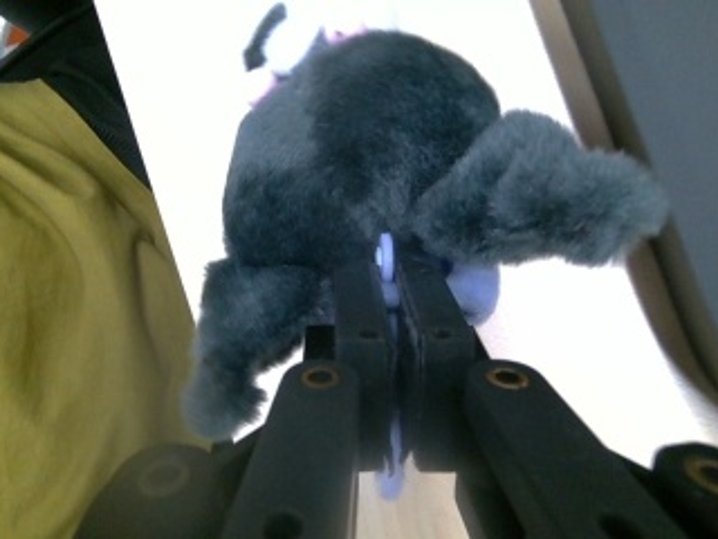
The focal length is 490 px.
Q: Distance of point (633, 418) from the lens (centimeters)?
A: around 16.2 cm
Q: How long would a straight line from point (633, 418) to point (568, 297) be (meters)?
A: around 0.044 m
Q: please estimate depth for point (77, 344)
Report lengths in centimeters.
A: around 25.5 cm
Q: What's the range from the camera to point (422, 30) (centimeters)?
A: around 17.0 cm
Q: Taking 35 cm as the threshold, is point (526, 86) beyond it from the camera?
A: no
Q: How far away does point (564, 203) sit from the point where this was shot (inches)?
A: around 3.5 in
